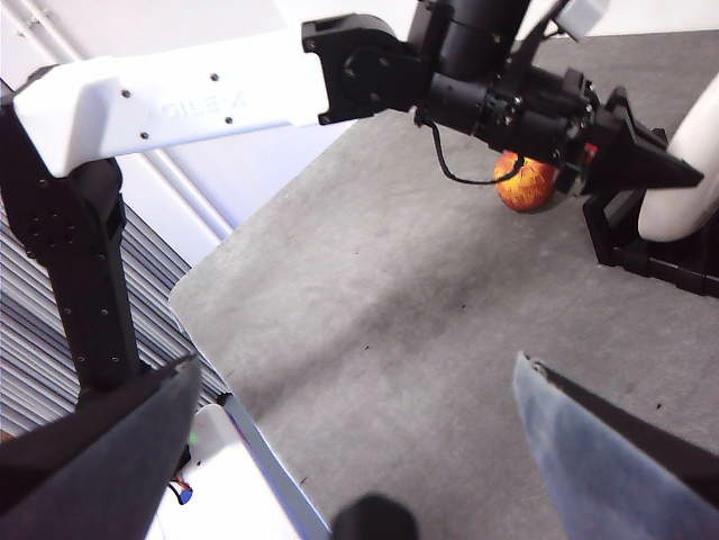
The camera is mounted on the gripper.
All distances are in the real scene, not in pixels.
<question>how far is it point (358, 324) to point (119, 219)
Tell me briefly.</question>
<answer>A string stretched from point (358, 324) to point (119, 219) would measure 29.8cm.</answer>
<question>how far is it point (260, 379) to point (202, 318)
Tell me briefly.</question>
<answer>A string stretched from point (260, 379) to point (202, 318) would measure 21.5cm.</answer>
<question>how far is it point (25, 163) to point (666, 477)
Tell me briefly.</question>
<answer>A string stretched from point (25, 163) to point (666, 477) would measure 39.2cm.</answer>
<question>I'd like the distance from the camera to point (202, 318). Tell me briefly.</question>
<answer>In this image, the depth of point (202, 318) is roughly 80.6cm.</answer>
